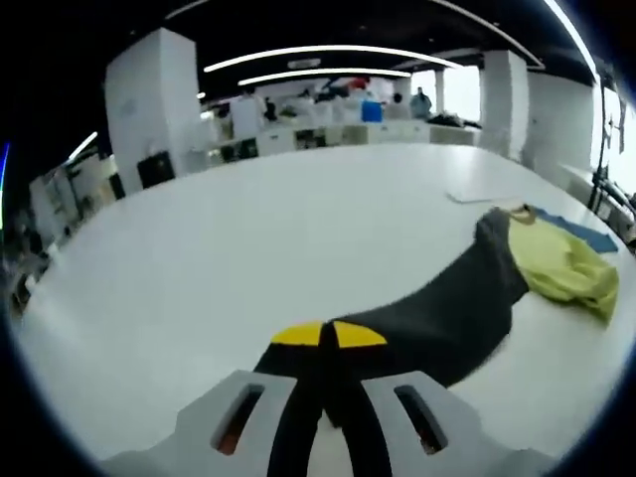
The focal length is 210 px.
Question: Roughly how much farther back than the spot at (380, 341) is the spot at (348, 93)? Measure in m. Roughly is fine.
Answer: 5.1 m

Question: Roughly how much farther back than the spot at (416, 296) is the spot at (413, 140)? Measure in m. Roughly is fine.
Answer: 1.9 m

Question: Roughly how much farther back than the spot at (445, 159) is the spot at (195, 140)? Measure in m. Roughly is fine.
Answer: 1.2 m

